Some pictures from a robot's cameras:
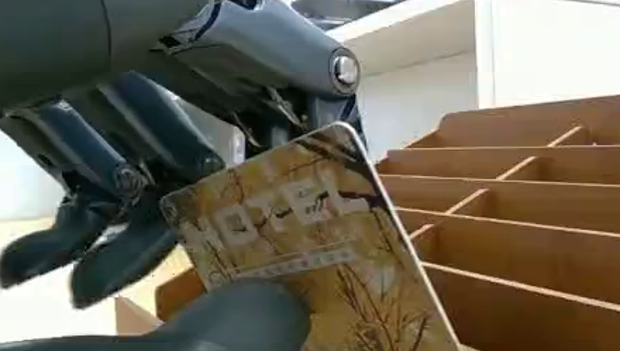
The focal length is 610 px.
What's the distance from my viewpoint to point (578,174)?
20.4 centimetres

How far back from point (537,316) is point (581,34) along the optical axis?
35.0 centimetres

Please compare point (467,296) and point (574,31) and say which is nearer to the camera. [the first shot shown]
Point (467,296)

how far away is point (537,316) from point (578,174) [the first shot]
8.1 centimetres

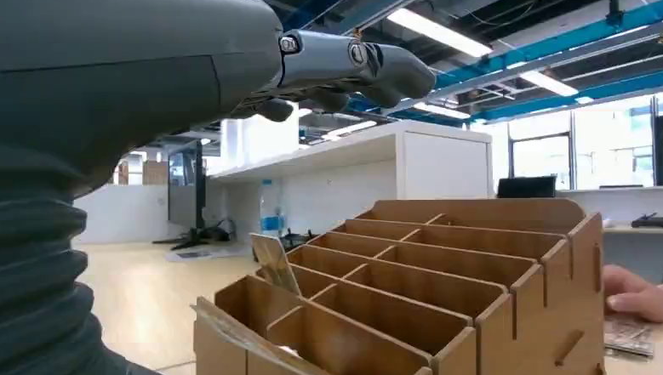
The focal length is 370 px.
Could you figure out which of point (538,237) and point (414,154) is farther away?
Point (414,154)

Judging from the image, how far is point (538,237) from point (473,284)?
5.0 centimetres

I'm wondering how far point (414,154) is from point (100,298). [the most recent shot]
51.0 centimetres

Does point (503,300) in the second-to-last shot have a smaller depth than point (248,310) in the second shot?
Yes

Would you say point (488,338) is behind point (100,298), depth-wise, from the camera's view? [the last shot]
No

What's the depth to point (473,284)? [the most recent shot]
16.6 centimetres

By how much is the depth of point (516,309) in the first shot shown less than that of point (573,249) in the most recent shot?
2.6 centimetres

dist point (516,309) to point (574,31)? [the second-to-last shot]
40.3 centimetres

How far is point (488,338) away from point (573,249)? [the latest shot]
7.0 centimetres

